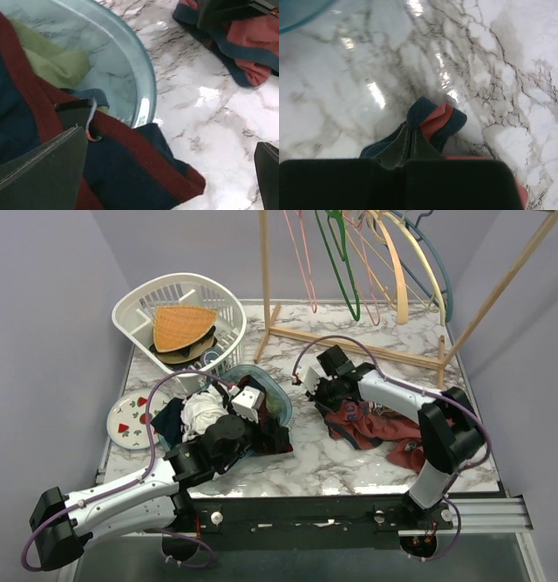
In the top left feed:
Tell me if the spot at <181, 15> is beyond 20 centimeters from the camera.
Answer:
Yes.
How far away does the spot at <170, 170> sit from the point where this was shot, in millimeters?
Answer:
Roughly 219 millimeters.
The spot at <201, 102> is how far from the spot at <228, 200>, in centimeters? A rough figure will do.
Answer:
Roughly 10 centimeters.
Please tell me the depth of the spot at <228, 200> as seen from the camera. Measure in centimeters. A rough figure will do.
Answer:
Roughly 31 centimeters.
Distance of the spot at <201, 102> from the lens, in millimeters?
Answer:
Roughly 335 millimeters.
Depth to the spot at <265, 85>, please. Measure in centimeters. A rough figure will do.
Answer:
Roughly 36 centimeters.
